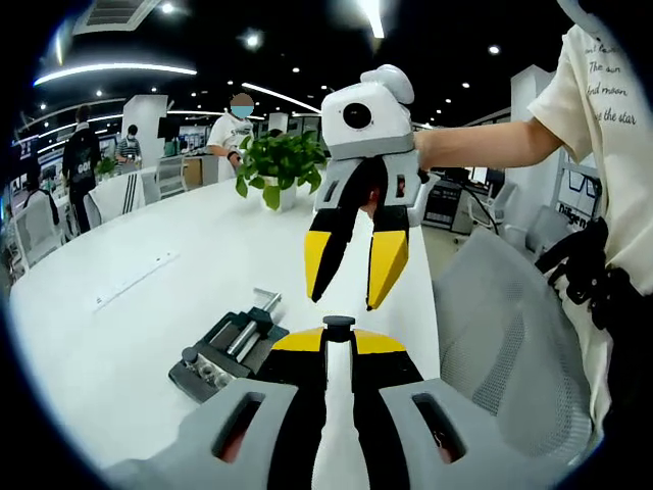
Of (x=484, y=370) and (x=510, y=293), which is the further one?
(x=510, y=293)

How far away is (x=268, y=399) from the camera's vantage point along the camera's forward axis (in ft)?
0.16

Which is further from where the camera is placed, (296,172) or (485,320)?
(296,172)

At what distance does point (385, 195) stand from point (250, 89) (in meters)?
5.98

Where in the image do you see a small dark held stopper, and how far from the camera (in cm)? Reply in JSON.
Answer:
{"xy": [339, 324], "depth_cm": 11.3}

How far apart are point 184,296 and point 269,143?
0.56m

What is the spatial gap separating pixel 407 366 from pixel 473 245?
37.5 centimetres

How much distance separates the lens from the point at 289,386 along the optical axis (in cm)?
5.7

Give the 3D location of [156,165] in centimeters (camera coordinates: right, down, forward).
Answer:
(-236.6, -94.1, 203.1)

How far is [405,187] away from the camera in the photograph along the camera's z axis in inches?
5.81

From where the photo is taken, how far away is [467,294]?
313 millimetres

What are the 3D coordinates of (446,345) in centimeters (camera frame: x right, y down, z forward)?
(17.8, 17.3, 27.6)

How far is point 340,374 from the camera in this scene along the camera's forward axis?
0.23 meters

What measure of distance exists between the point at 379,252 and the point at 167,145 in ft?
13.88

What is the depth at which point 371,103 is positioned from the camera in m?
0.14

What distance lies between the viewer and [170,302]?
288 mm

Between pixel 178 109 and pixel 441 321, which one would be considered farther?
pixel 178 109

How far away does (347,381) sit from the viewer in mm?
219
